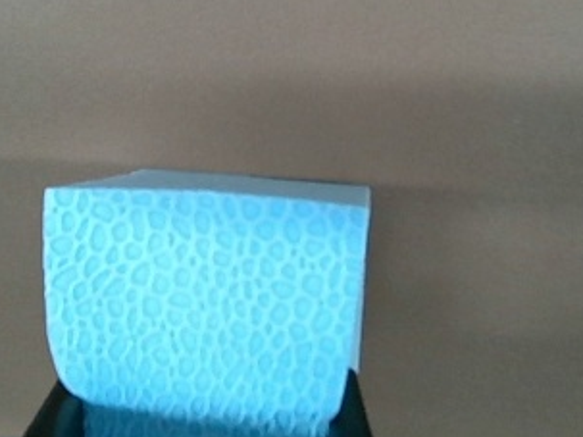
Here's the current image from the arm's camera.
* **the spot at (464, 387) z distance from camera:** 8.3 inches
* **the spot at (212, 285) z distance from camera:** 5.5 inches
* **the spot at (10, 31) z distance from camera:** 7.2 inches
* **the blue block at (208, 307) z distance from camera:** 5.5 inches
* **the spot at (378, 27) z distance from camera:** 7.1 inches
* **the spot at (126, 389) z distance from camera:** 5.6 inches
